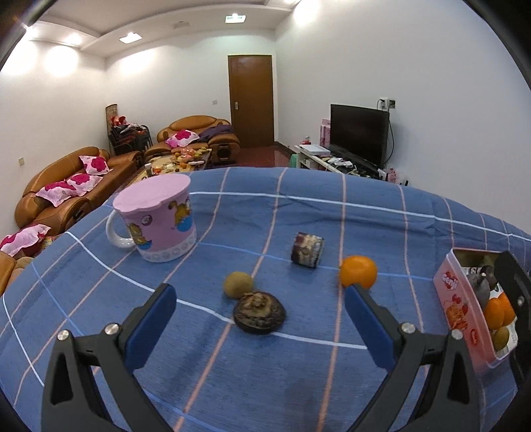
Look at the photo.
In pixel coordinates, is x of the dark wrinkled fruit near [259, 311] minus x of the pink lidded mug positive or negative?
positive

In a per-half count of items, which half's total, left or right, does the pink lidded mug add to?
left

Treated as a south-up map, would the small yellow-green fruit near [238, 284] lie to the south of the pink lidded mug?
no

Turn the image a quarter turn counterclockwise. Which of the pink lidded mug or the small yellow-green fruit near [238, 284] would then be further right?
the small yellow-green fruit

